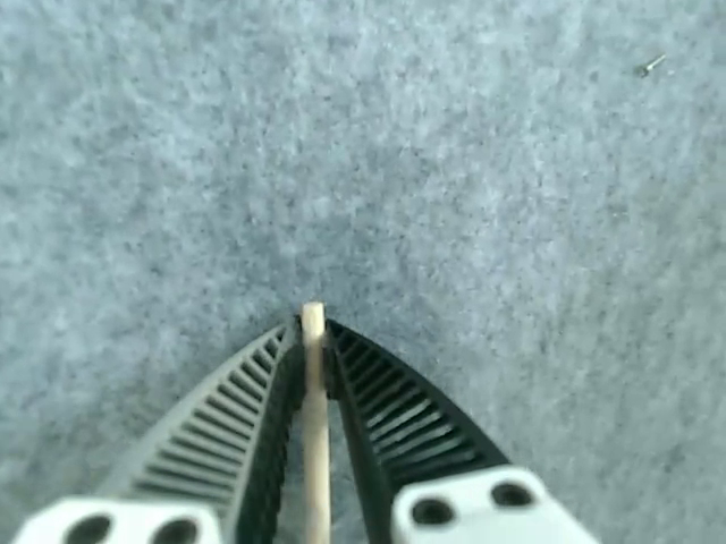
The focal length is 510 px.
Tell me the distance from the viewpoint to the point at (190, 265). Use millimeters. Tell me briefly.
Measured from the camera, the point at (190, 265) is 101 millimeters away.
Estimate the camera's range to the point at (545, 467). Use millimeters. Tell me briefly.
Measured from the camera, the point at (545, 467) is 156 millimeters away.
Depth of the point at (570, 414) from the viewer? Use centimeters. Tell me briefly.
The camera is separated from the point at (570, 414) by 15.3 centimeters.
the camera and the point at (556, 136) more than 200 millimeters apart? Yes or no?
No.
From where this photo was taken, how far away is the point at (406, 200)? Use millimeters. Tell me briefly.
From where the picture was taken, the point at (406, 200) is about 115 millimeters away.
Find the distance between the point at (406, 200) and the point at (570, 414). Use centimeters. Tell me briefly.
Taking depth into account, the point at (406, 200) and the point at (570, 414) are 8.7 centimeters apart.
